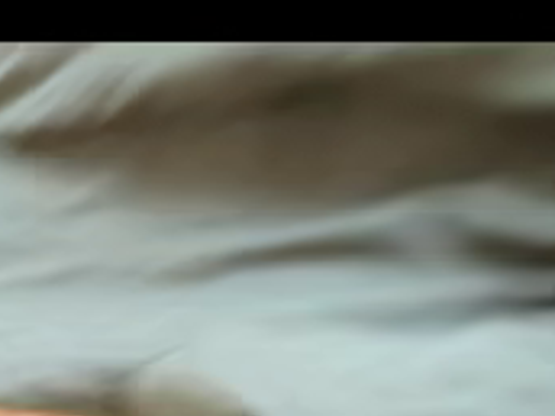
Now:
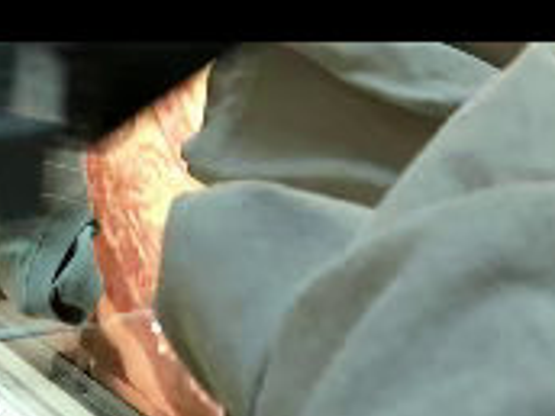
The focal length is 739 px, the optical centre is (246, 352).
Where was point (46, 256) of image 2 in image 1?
out of view
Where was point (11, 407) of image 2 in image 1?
out of view
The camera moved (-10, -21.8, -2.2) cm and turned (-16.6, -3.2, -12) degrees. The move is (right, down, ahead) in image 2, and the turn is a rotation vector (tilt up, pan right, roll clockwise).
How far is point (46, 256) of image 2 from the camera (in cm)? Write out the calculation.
Match in image 1: out of view, so can't triangulate
Depth by eye ≈ 64.9 cm
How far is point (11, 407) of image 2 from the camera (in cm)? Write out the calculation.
Match in image 1: out of view, so can't triangulate
Depth by eye ≈ 82.4 cm
